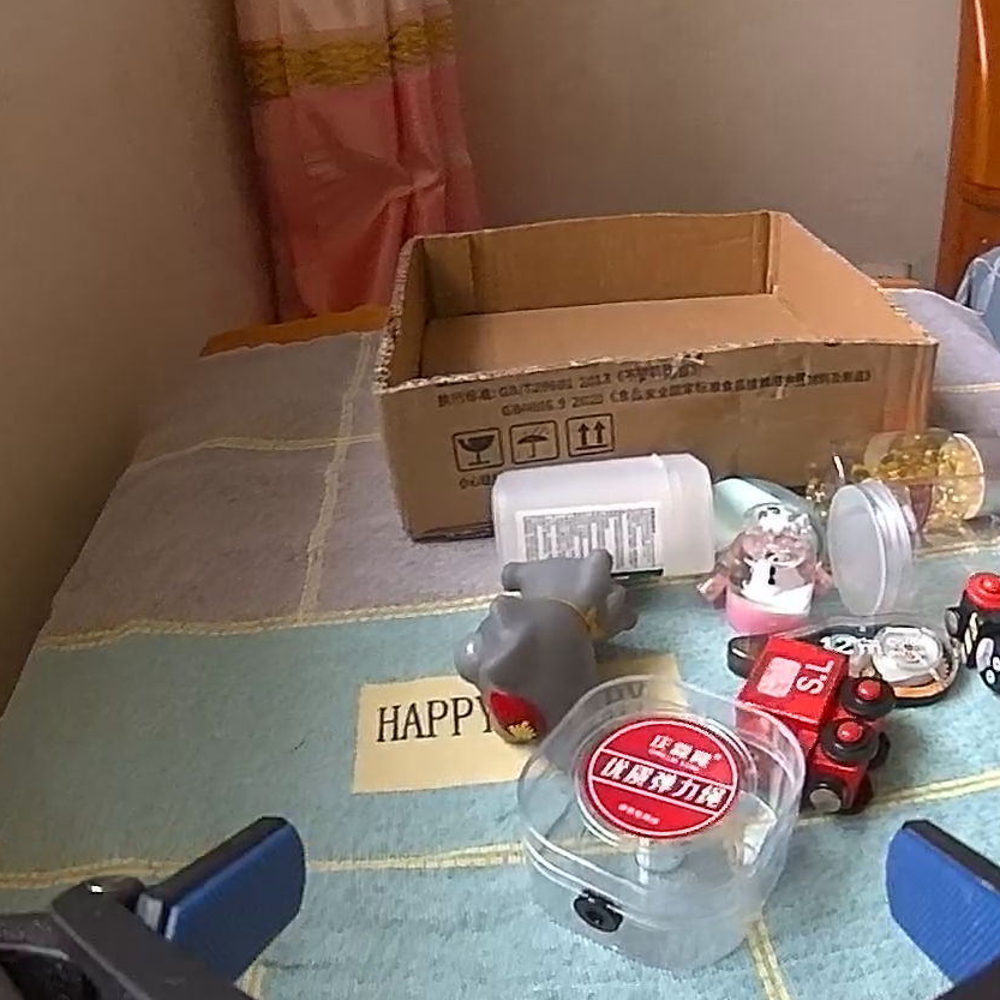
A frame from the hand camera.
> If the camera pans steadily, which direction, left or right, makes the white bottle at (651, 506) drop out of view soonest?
left
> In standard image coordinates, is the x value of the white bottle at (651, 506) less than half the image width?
no
